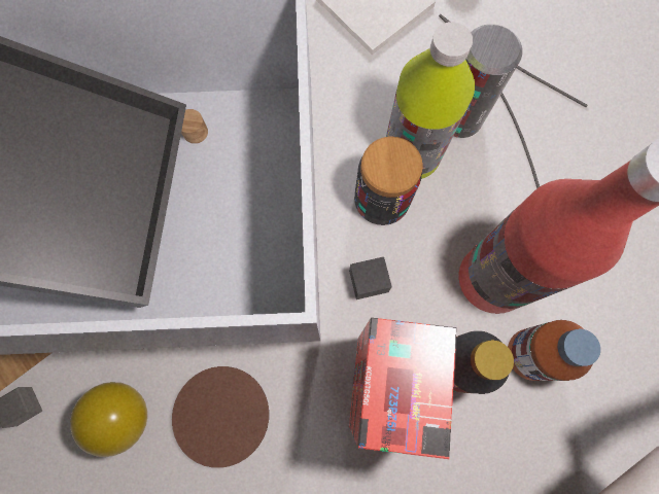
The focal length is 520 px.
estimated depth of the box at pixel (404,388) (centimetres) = 35.5
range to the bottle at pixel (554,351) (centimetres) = 44.6
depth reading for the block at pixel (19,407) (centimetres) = 49.6
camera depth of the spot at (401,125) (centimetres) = 48.7
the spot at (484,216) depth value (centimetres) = 57.2
